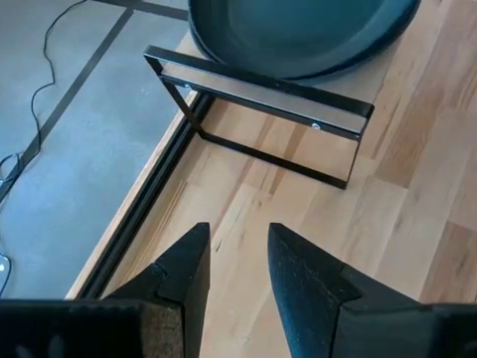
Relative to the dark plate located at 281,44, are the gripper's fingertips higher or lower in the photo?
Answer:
lower
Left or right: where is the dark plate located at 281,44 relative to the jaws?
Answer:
right
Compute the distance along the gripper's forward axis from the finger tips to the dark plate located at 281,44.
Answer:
0.197 meters
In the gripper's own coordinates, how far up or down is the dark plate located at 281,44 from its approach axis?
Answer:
up by 0.072 meters
